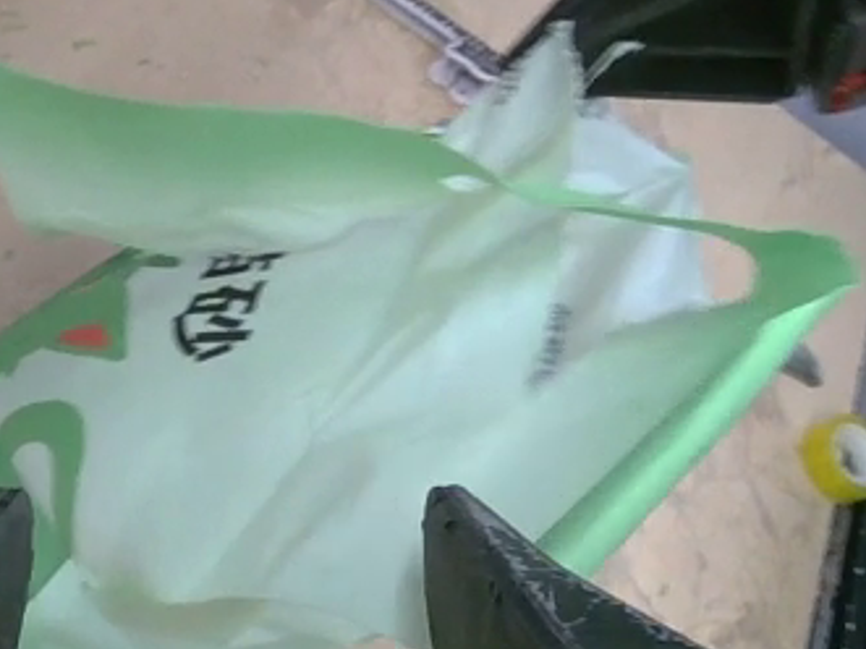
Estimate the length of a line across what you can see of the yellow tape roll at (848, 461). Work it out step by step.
True span ≈ 4.6 cm
Opposite edges: (834, 419), (861, 501)
Span in pixels = √((861 - 834)² + (501 - 419)²) = 86 px
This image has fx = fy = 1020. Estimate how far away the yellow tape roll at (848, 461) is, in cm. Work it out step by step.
Distance = focal length · true span / span in pixels = 1020 · 4.6 / 86 = 54.6 cm
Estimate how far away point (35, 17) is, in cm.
49.2
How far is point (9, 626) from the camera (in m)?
0.137
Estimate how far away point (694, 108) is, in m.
0.643
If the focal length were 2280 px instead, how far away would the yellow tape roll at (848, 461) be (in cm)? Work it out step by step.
Distance = focal length · true span / span in pixels = 2280 · 4.6 / 86 = 122.0 cm
